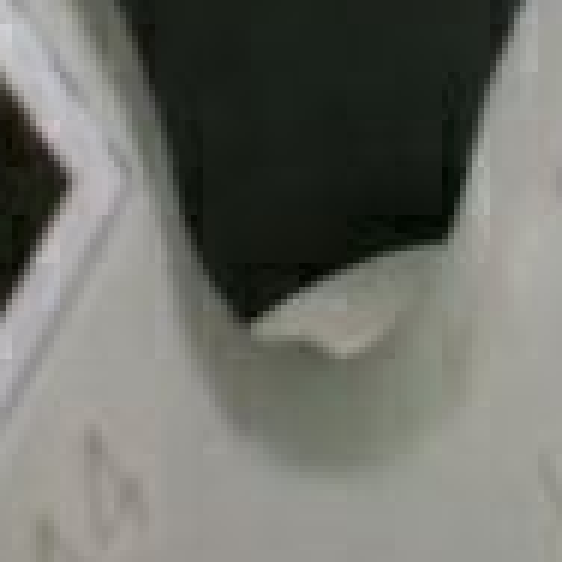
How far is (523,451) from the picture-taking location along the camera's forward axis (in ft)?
0.223

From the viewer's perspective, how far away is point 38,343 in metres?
0.065

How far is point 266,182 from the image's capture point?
170 mm

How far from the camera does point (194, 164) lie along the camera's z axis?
168 millimetres

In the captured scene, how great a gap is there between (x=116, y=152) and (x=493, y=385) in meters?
0.028

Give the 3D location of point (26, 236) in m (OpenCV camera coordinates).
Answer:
(-0.017, -0.002, 0.063)

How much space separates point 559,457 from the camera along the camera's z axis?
68 millimetres

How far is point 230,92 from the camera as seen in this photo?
0.545 feet

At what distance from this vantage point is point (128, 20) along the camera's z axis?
162mm

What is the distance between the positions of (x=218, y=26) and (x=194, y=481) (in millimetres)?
102

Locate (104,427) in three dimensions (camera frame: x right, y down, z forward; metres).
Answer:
(-0.012, 0.006, 0.066)

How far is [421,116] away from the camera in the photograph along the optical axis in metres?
0.170

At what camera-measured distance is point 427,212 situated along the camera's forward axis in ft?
0.571

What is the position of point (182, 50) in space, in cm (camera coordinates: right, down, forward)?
(-1.7, -2.3, 16.4)
